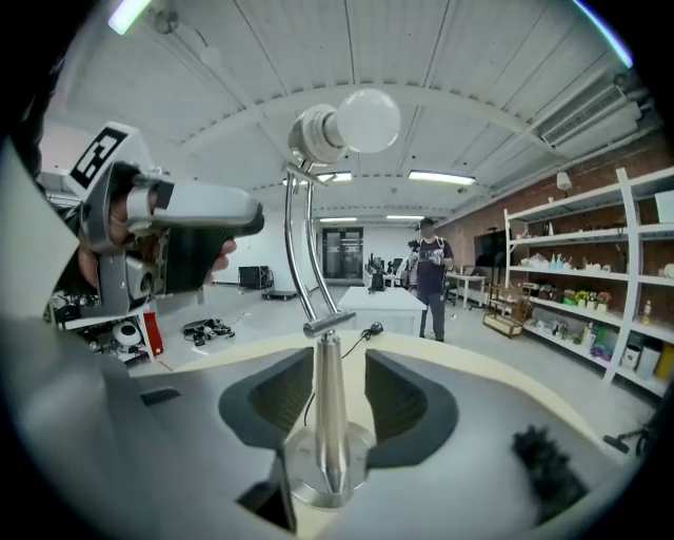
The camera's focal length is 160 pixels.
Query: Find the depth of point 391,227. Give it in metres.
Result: The range from the camera to point 391,227 is 4.735m.
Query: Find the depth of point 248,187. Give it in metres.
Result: The range from the camera to point 248,187 is 3.314m.
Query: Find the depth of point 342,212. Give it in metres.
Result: The range from the camera to point 342,212 is 4.807m.
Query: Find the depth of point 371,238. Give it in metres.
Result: The range from the camera to point 371,238 is 4.778m.
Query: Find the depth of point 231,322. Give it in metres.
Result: The range from the camera to point 231,322 is 2.486m.
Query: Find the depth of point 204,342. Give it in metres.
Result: The range from the camera to point 204,342 is 1.660m.
